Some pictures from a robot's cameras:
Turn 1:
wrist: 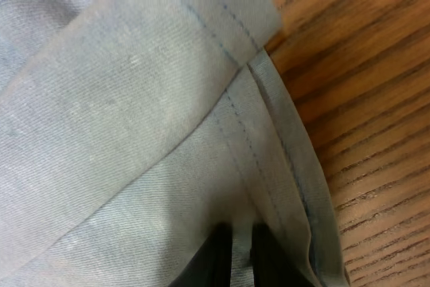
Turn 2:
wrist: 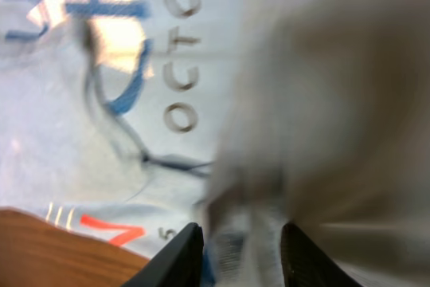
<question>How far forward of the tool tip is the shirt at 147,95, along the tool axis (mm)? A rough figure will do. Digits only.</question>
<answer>49</answer>
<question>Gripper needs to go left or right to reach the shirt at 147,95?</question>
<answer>left</answer>
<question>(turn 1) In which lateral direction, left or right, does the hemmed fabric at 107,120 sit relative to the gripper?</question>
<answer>left</answer>
